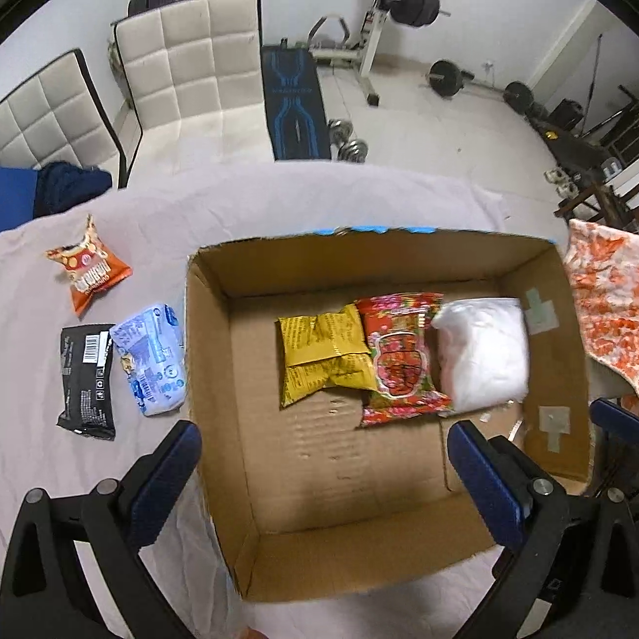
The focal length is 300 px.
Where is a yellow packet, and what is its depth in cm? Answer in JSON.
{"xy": [326, 351], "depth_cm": 23.9}
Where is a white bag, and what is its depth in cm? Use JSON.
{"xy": [482, 338], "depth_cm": 24.1}
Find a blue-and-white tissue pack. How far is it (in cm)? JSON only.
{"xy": [149, 342], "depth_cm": 23.7}
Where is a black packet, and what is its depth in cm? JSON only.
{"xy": [86, 347], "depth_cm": 24.7}
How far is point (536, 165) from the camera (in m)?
1.429
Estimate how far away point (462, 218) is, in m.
0.335
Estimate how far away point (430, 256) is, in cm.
24.2
